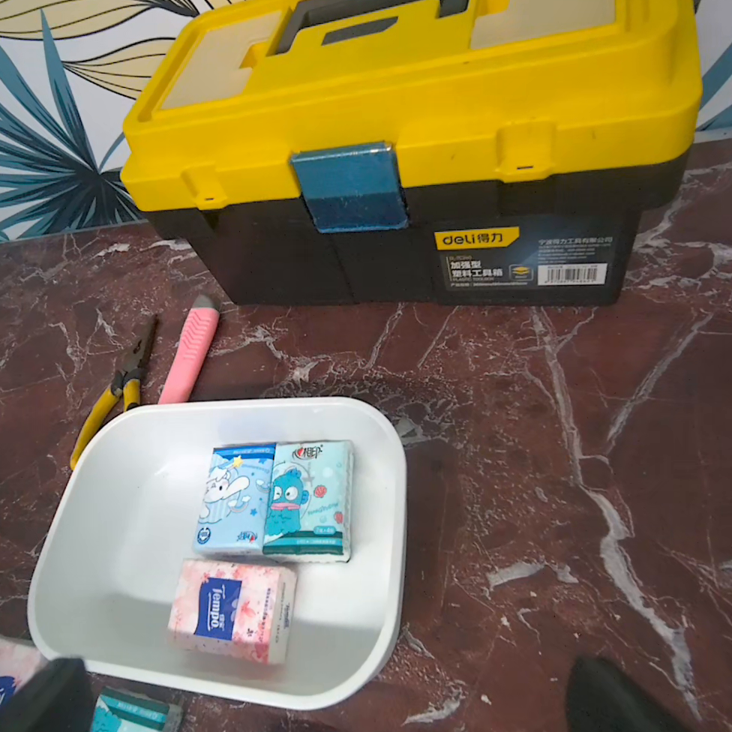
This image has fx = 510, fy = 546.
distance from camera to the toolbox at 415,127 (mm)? 283mm.
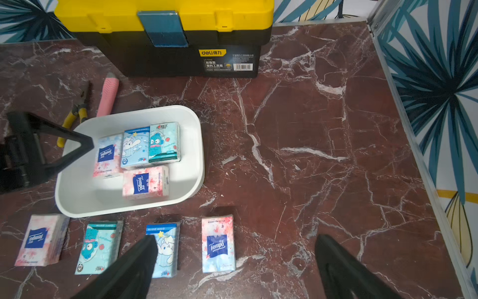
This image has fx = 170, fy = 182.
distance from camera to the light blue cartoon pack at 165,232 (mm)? 283mm.
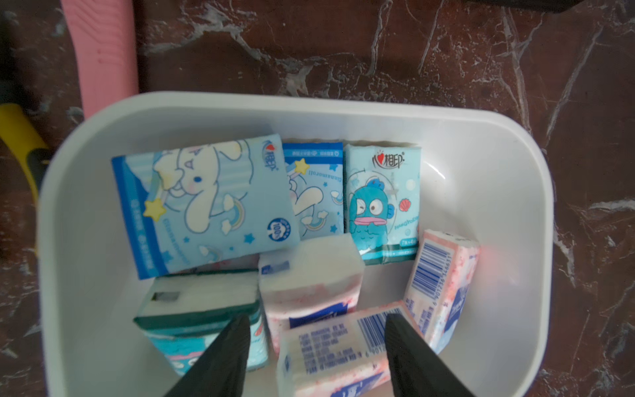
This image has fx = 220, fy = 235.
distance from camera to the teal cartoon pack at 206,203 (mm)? 98mm.
